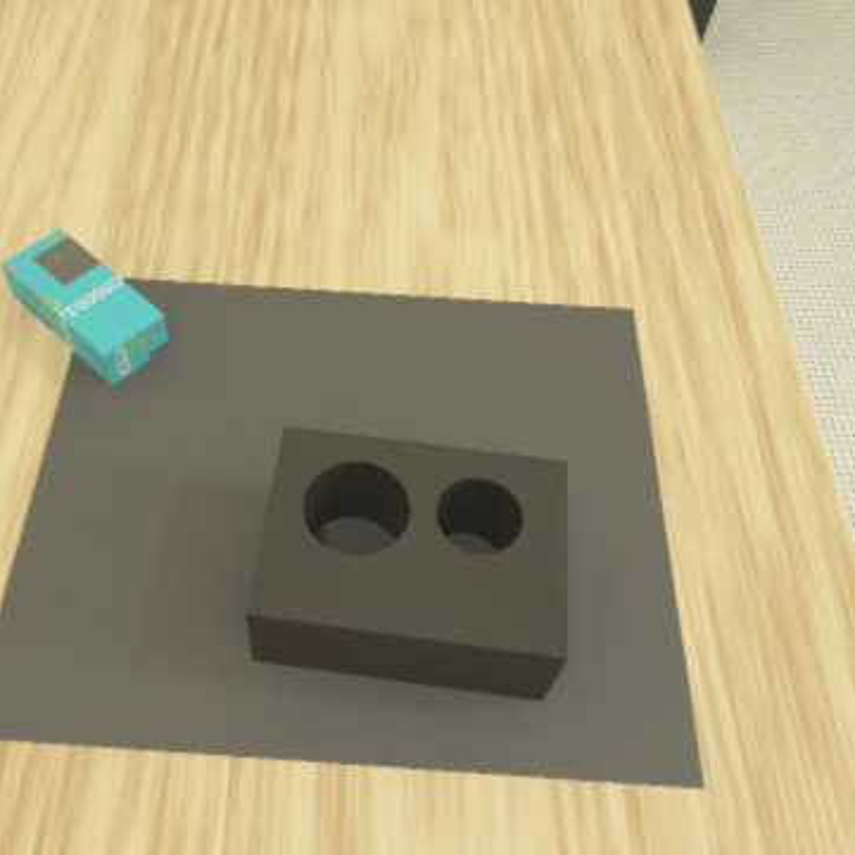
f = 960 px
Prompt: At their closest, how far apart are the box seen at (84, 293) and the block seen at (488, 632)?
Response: 10.5 cm

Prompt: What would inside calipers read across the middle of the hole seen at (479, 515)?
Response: 3.6 cm

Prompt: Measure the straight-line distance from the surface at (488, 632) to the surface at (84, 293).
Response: 27.0 cm

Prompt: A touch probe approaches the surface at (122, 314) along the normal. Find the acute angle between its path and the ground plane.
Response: 90 deg

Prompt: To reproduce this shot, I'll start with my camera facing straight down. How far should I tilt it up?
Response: 35 deg

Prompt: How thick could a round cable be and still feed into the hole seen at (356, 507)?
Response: 4.5 cm

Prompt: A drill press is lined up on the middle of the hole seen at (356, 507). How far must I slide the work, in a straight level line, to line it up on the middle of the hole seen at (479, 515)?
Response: 5.1 cm

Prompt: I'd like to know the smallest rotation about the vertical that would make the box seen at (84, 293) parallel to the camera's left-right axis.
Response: 42 deg

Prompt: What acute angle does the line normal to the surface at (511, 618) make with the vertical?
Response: 0 deg

